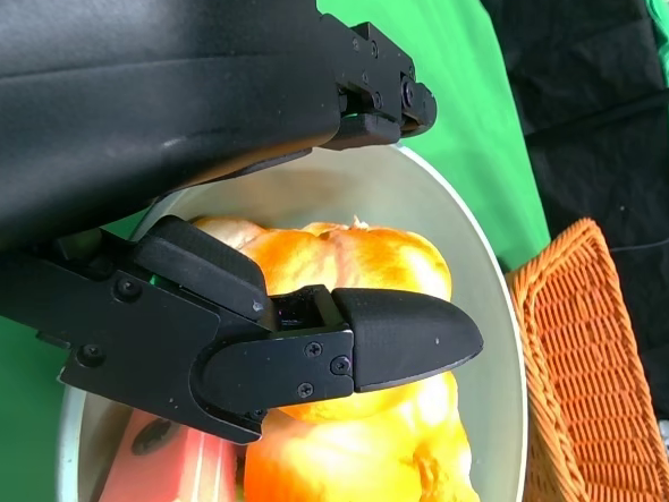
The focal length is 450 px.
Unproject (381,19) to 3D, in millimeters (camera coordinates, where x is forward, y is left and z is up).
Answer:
(344, -37, 179)

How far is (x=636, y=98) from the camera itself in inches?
27.78

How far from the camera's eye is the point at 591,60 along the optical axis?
735 millimetres

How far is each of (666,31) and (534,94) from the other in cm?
21.4

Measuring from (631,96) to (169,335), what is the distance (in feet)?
2.849

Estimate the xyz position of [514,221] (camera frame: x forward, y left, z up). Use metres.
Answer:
(0.436, -0.179, 0.029)

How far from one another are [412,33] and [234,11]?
345mm

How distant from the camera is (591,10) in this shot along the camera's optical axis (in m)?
0.712

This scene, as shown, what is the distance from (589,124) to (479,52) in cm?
43.9

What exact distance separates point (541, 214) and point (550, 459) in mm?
301

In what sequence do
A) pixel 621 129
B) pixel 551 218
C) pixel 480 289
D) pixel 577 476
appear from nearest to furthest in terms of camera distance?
pixel 480 289 → pixel 577 476 → pixel 621 129 → pixel 551 218

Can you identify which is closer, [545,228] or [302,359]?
[302,359]

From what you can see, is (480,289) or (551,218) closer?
(480,289)

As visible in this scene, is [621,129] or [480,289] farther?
[621,129]

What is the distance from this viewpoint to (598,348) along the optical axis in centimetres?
39.4

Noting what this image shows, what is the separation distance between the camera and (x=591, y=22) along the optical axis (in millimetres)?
717

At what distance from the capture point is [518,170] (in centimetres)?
46.1

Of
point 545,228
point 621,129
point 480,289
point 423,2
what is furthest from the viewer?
point 621,129

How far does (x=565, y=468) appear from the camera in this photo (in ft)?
0.825

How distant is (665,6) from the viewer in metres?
0.712

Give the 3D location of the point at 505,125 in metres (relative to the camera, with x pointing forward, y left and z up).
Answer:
(0.454, -0.176, 0.130)

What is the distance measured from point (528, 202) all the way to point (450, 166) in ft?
0.472

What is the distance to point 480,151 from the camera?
1.353ft
